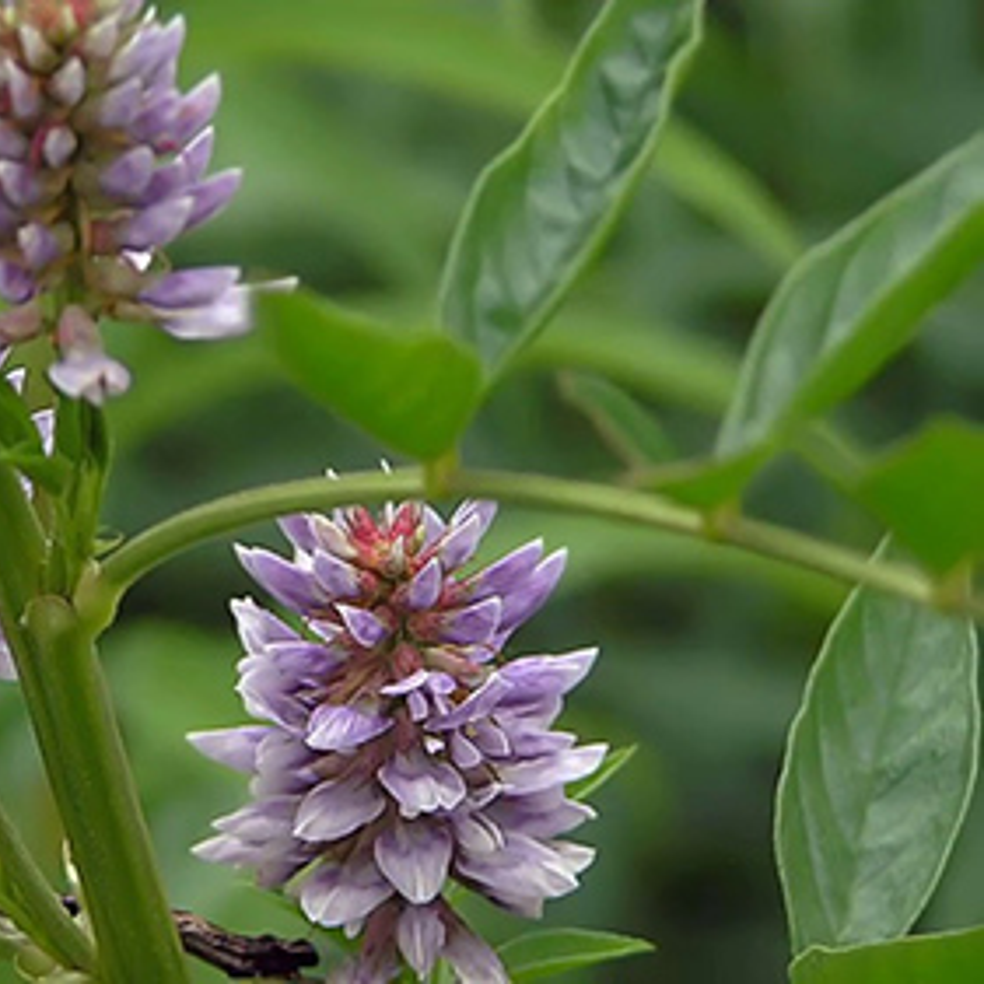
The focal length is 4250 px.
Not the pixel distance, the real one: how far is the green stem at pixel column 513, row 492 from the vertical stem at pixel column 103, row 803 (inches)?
2.4 in
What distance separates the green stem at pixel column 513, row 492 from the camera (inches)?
14.4 in
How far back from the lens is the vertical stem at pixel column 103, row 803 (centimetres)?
40.6 cm
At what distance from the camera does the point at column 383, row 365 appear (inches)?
14.1 in
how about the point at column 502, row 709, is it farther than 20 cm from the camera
yes
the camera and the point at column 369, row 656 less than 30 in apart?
yes
